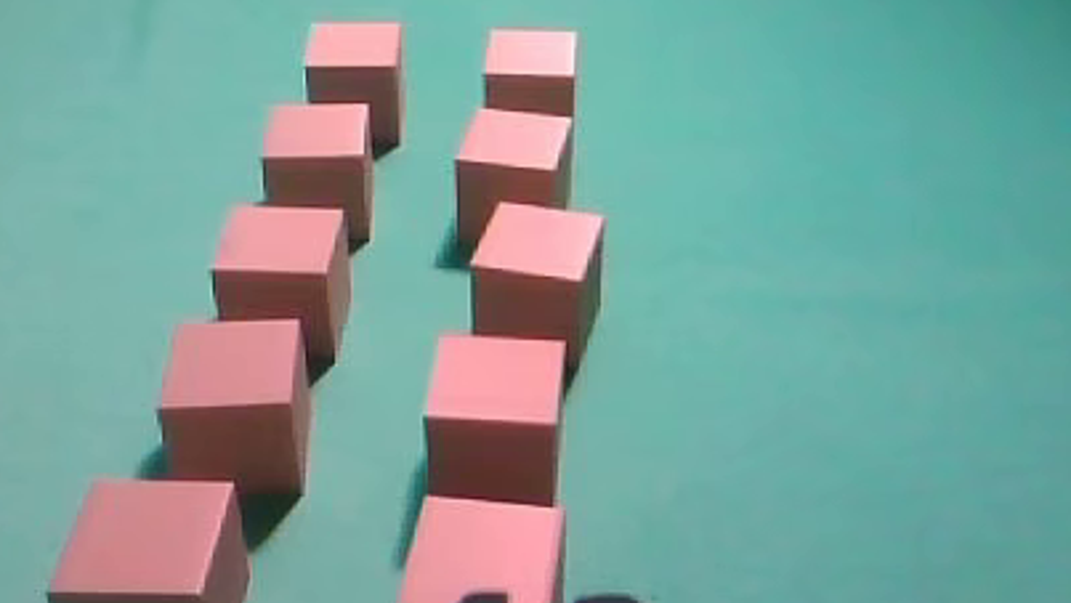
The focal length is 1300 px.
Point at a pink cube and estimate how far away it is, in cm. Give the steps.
Position in the image: (152, 577)
Opposite edges: (54, 580), (245, 586)
Span in pixels = sqrt((245 - 54)^2 + (586 - 580)^2) = 191 px
Actual span ≈ 3.9 cm
Distance from the camera = focal length * actual span / span in pixels = 1300 * 3.9 / 191 = 26.5 cm
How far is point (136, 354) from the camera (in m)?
0.33
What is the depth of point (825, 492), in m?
0.30
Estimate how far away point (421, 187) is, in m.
0.41
